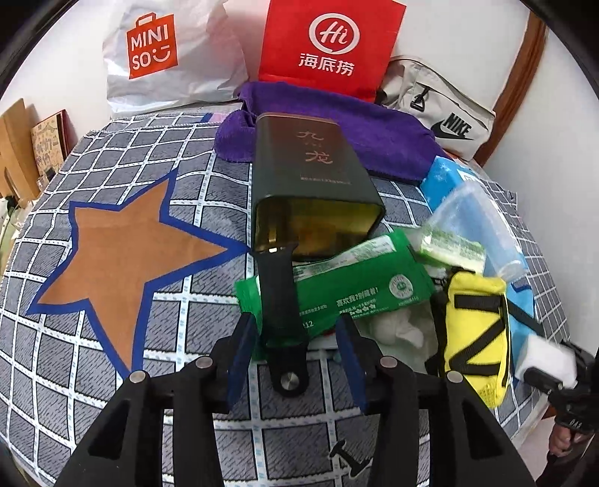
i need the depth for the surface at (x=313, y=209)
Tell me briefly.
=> The z-distance from the camera to the surface at (x=313, y=209) is 4.9 in.
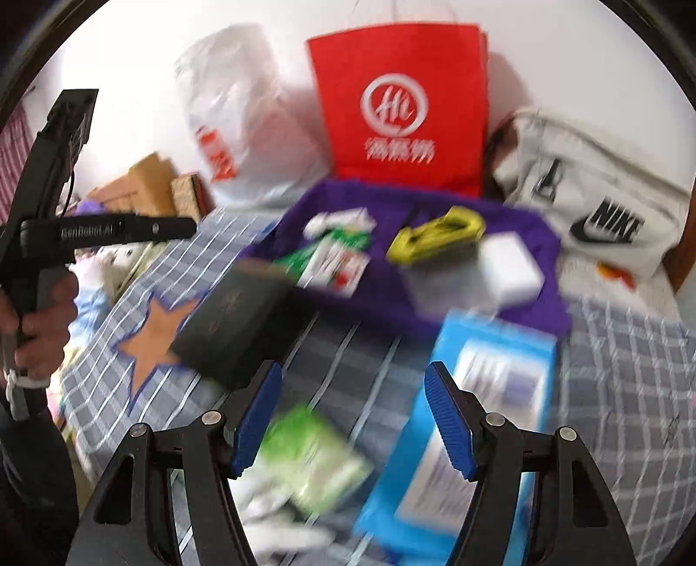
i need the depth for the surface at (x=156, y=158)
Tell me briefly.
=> The z-distance from the camera to the surface at (x=156, y=158) is 25.0 in.
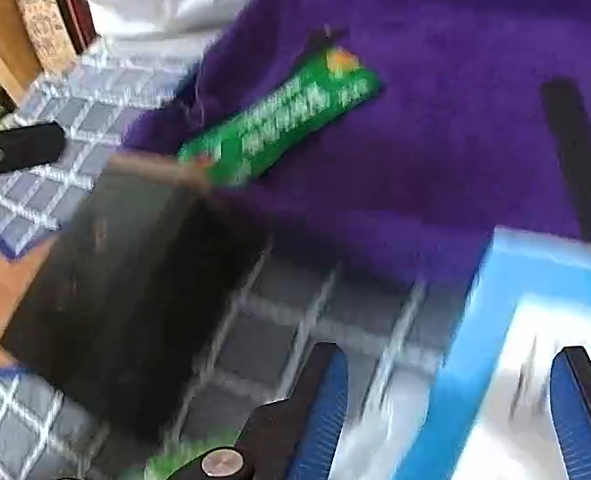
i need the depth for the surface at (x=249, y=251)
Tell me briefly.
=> The z-distance from the camera to the surface at (x=249, y=251) is 11.0 in.
